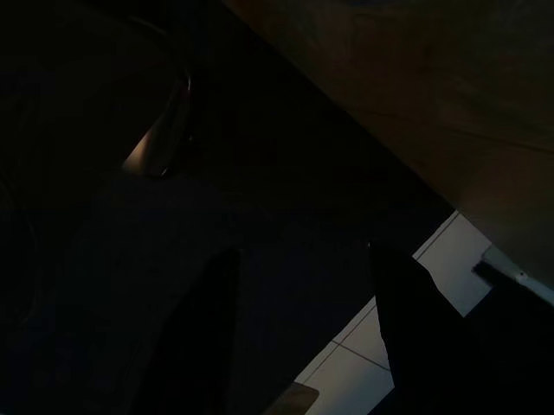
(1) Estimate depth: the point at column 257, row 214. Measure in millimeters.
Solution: Around 619 millimeters.
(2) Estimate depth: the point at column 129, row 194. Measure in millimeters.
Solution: Around 569 millimeters.
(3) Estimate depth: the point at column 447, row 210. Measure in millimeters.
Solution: Around 664 millimeters.
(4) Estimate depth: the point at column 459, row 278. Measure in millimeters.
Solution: Around 727 millimeters.
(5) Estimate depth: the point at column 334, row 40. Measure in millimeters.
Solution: Around 297 millimeters.
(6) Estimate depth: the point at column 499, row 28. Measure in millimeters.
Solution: Around 141 millimeters.
